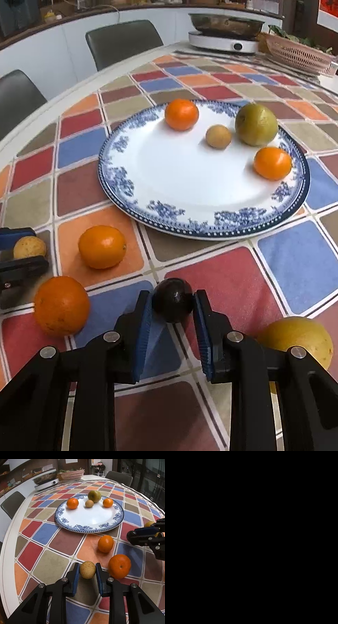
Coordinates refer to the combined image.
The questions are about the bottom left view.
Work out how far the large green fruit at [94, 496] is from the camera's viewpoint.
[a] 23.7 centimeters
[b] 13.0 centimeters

a

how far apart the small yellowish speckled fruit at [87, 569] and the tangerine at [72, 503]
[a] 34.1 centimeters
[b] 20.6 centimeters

b

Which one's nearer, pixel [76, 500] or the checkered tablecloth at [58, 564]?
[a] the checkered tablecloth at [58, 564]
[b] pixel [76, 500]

a

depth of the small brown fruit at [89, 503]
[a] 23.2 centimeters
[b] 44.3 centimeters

a

